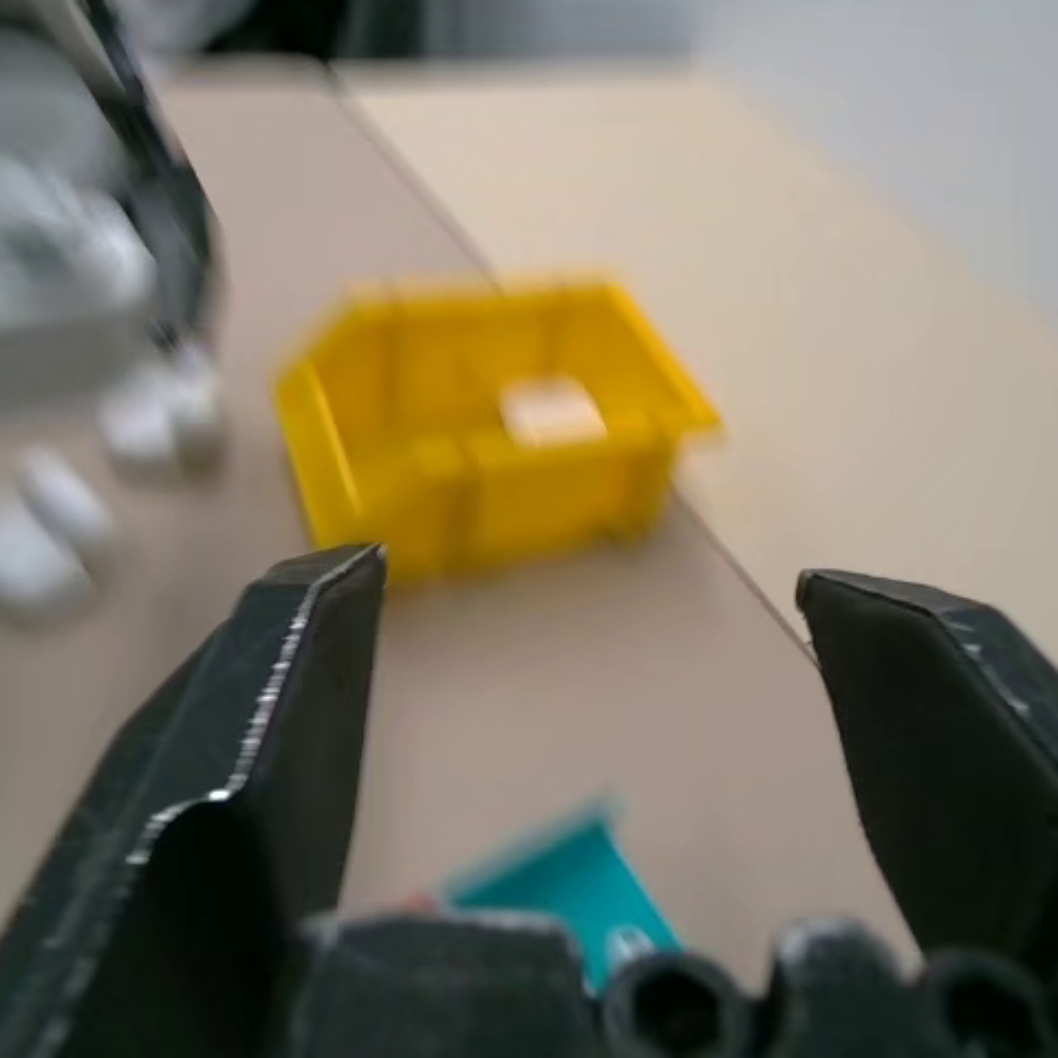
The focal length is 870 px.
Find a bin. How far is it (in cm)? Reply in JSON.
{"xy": [424, 402], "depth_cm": 41.9}
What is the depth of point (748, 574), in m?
0.418
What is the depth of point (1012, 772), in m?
0.062
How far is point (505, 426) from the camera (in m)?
0.442
